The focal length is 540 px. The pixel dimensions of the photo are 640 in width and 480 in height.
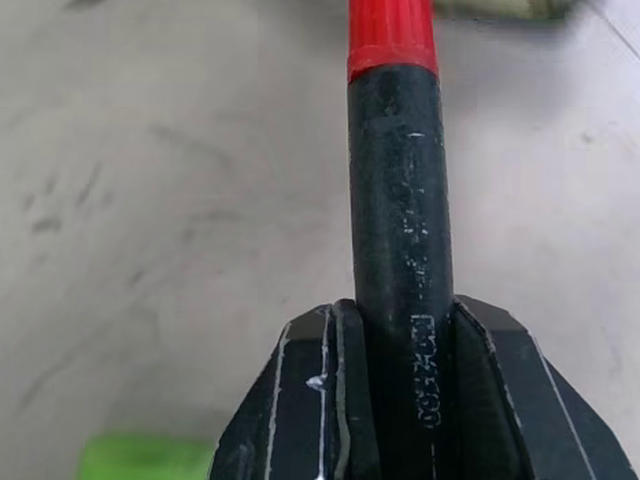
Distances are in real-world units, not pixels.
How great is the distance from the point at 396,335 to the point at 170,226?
0.094 meters

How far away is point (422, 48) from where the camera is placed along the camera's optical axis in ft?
0.313

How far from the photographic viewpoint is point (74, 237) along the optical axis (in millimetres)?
150

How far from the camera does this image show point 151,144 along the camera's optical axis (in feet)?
0.523

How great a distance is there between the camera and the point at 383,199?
8.8 centimetres

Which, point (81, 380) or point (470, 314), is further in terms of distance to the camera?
point (81, 380)

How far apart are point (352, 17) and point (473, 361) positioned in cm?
6.5

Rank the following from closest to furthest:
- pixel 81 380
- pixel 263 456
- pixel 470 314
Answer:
1. pixel 263 456
2. pixel 470 314
3. pixel 81 380

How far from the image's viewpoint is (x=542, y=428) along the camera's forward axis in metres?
0.059

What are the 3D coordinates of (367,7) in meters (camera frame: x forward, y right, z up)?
(0.097, 0.009, 0.041)

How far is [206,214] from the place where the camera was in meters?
0.157

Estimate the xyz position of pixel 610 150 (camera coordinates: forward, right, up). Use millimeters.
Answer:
(192, 105, 32)

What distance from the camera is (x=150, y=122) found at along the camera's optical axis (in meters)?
0.161

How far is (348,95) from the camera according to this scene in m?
0.098

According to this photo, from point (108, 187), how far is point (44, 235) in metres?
0.021

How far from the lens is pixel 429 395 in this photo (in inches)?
3.03

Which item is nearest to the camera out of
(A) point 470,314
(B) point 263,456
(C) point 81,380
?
(B) point 263,456

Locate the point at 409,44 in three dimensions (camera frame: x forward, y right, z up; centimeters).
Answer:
(9.4, 1.5, 3.4)

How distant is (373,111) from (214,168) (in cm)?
7.9

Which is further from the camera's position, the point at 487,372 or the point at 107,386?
the point at 107,386

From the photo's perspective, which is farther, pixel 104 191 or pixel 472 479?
pixel 104 191

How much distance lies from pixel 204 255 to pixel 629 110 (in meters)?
0.164
